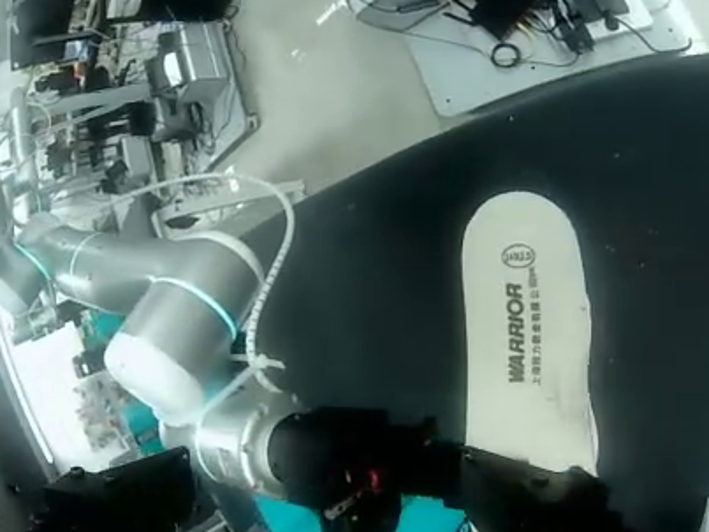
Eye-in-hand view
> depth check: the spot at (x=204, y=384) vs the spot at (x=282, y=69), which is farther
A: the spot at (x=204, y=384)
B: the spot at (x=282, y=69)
B
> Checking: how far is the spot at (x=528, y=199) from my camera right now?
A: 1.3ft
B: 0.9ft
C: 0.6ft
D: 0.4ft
C
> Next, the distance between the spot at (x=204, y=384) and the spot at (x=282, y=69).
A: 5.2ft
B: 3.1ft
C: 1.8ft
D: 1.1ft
A
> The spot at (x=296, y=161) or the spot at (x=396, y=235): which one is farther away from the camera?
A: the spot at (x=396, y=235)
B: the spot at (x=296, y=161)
B
